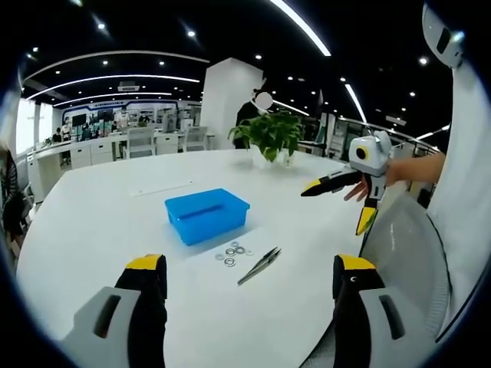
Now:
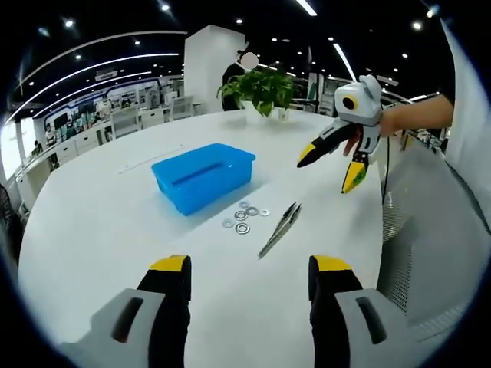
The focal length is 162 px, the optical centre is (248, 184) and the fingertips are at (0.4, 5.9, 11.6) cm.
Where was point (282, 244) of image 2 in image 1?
[259, 278]
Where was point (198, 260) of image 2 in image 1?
[192, 280]
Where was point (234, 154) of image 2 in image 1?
[233, 201]
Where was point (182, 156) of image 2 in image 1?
[191, 196]
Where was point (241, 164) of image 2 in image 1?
[237, 210]
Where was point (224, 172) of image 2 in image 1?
[223, 214]
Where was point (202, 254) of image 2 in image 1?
[195, 278]
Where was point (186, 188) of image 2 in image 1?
[191, 223]
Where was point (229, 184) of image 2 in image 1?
[226, 225]
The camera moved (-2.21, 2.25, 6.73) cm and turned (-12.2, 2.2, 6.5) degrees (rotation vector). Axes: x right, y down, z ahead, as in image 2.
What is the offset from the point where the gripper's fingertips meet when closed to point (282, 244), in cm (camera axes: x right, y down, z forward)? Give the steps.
In image 1: (259, 278)
Lens distortion: significant, but it mostly cancels in the depth
Without the rotation = (259, 278) rotated by (12.2, -2.2, -6.5) degrees = (260, 235)
Shift in x = 260 - 282 = -22 px
Pixels from centre = 260 - 248 = 12 px
Depth = (focal length * move right - pixels from centre * move ahead) / shift = (162 * (-2.21) - 12 * 6.73) / (-22) = (-358.02 - 80.76) / (-22) = -438.78 / (-22) = 19.9 cm
Right of the camera ~ 4.5 cm
Down from the camera ~ 7.9 cm
From the fingertips = (right, down, depth) - fingertips = (4.5, 7.9, 19.9) - (0.4, 5.9, 11.6) = (4.1, 2.0, 8.3) cm
Between the fingers? no
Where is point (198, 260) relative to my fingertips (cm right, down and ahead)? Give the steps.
In image 1: (192, 280)
Lens distortion: too large to triangulate
Depth by eye ~ 16.9 cm
Right of the camera ~ -5.9 cm
Down from the camera ~ 8.9 cm
From the fingertips = (right, down, depth) - fingertips = (-5.9, 8.9, 16.9) - (0.4, 5.9, 11.6) = (-6.3, 3.0, 5.3) cm
Between the fingers? no
